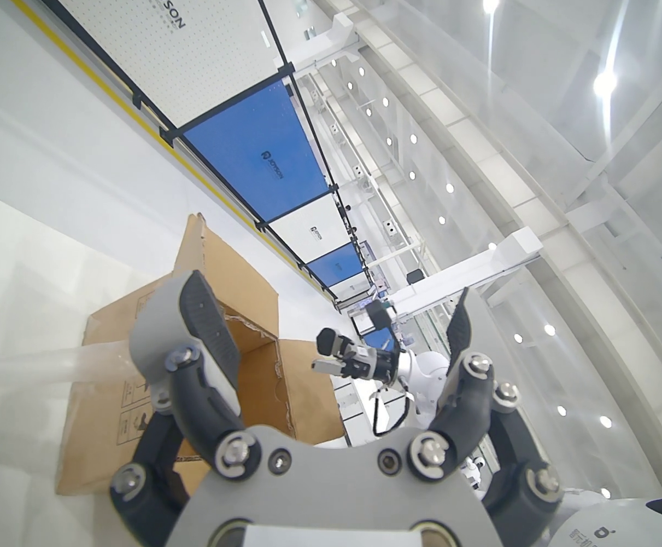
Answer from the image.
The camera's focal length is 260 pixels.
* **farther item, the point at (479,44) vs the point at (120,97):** The point at (479,44).
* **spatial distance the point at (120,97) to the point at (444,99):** 6.76 m.
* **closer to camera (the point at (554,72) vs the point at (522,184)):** The point at (554,72).
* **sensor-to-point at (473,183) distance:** 6.03 m.
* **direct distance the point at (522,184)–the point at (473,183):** 1.02 m.
